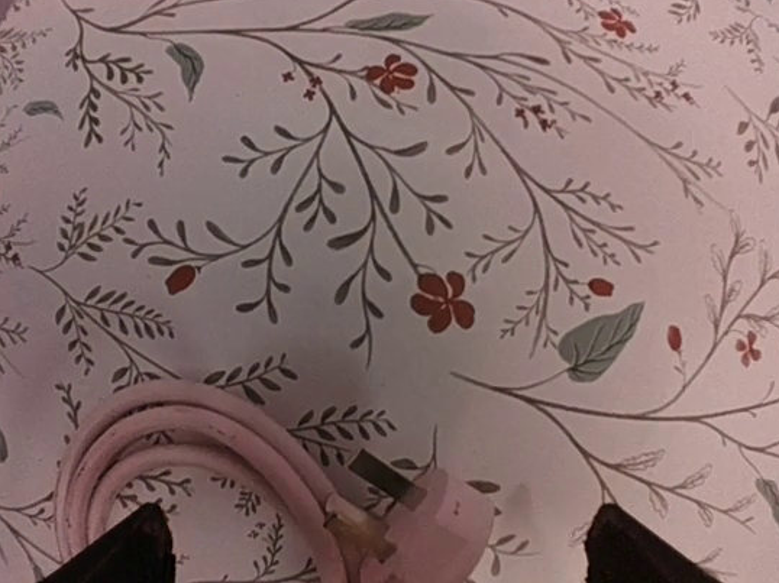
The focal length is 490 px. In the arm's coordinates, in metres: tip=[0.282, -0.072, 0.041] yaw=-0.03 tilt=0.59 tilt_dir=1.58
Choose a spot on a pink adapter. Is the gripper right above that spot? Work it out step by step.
Pink adapter: at (407, 560)
Where the gripper would land: (380, 509)
Error right in the image ~ 0.006 m
Error up in the image ~ -0.008 m
Image right, in the arm's axes = (cos(yaw), sin(yaw)) = (cos(-0.03), sin(-0.03)) = (1.000, -0.030)
Image up, in the arm's axes = (-sin(yaw), cos(yaw)) = (0.030, 1.000)
Move = error right * image right + error up * image up = 0.006 * (1.000, -0.030) + (-0.008) * (0.030, 1.000) = (0.006, -0.008) m
Target = tip + move = (0.282, -0.072) + (0.006, -0.008) = (0.288, -0.080) m
Distance to move = sqrt(0.006**2 + (-0.008)**2) = 0.010 m
Lined up (within 0.02 m)? 0.010 < 0.02, so yes
